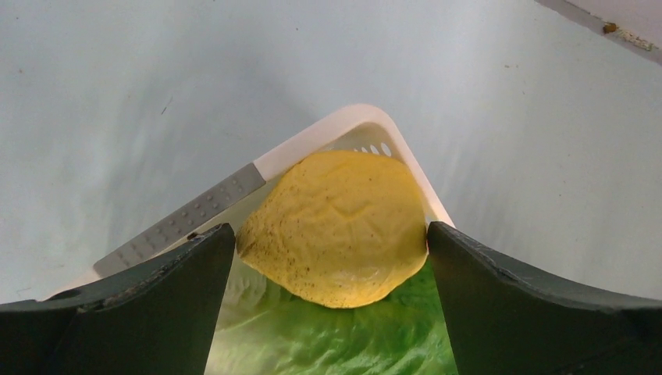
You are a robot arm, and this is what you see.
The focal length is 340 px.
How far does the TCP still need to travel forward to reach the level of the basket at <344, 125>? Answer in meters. Roughly 0.039 m
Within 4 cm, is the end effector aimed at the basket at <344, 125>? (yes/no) Yes
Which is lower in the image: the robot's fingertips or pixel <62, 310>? Pixel <62, 310>
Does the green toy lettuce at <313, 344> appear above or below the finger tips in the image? Below
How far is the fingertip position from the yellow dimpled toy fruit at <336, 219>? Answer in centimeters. Roughly 2.2 cm
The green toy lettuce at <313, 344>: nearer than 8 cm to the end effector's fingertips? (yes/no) Yes
